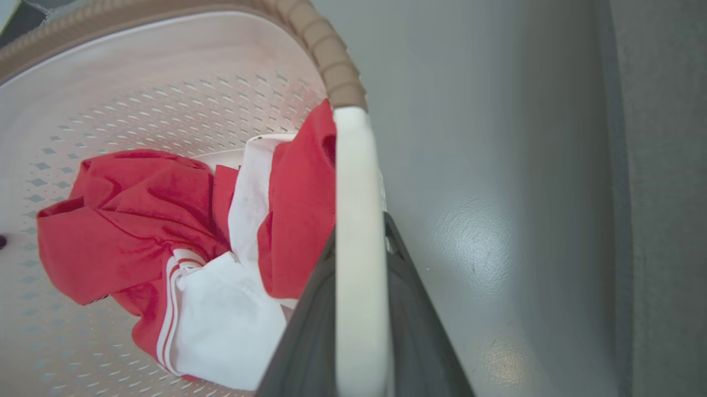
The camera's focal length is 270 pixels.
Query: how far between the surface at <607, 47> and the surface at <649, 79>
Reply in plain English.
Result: My estimate is 0.064 m.
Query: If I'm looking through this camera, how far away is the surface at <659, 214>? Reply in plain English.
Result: About 0.137 m.
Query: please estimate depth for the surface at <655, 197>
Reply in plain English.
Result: Maybe 0.141 m.
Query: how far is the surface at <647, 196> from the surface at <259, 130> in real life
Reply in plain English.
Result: About 0.247 m apart.
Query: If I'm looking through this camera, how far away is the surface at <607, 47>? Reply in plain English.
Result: The surface at <607, 47> sits about 0.188 m away.
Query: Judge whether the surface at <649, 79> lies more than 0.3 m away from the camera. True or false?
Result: False
